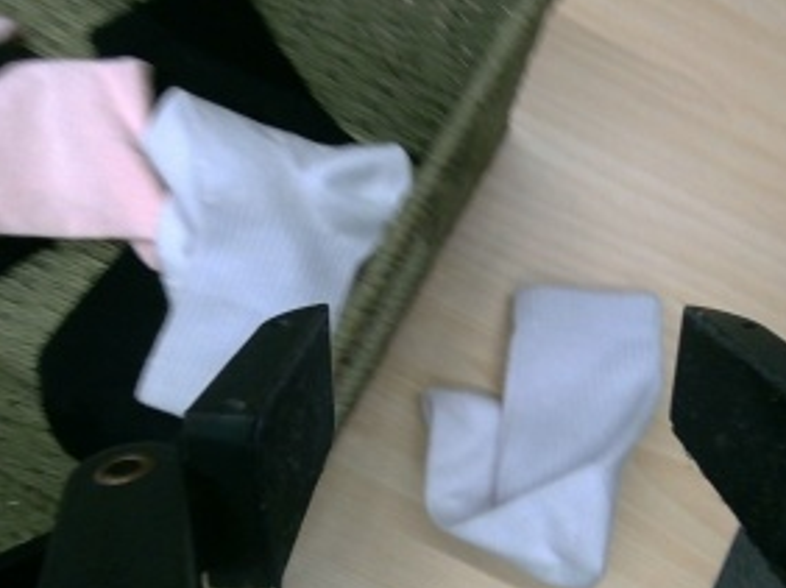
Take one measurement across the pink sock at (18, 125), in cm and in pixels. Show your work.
Real size ≈ 7.5 cm
Opposite edges: (14, 231), (22, 62)
Apparent size = √((22 - 14)² + (231 - 62)²) = 169 px
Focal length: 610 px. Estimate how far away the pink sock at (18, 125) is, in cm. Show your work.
Distance = focal length · real size / apparent size = 610 · 7.5 / 169 = 27.1 cm
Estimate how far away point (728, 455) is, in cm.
8.7
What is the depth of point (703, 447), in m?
0.094
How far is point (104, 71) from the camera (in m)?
0.261
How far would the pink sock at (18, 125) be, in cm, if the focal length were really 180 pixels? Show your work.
Distance = focal length · real size / apparent size = 180 · 7.5 / 169 = 8.0 cm
